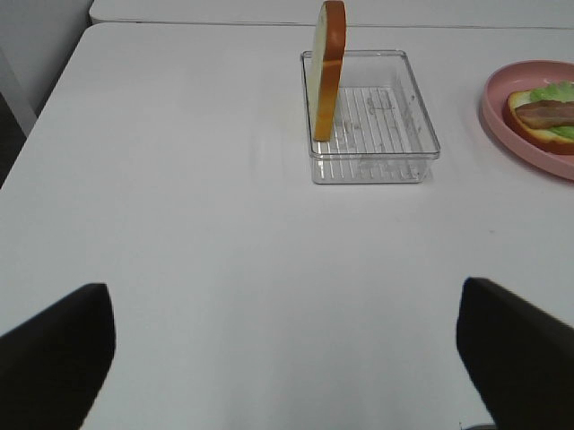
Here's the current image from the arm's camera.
how far do the fingers have to go forward to get to the bread near (329, 30)
Use metres. Answer in JSON.
Answer:
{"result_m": 0.368}
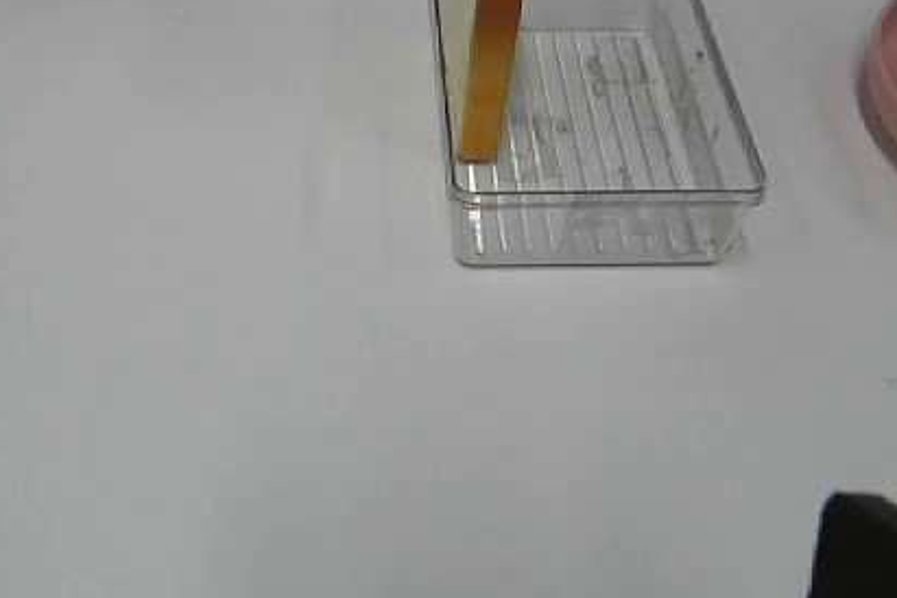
how far do the fingers have to go forward to get to the bread near (483, 3)
Use metres. Answer in JSON.
Answer:
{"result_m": 0.371}
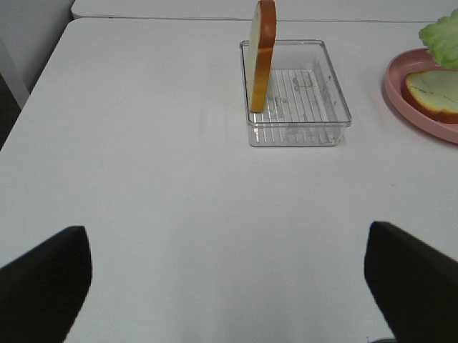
how far do the fingers have to go forward to get to the brown crust near (268, 32)
Use metres. Answer in JSON.
Answer:
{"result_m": 0.362}
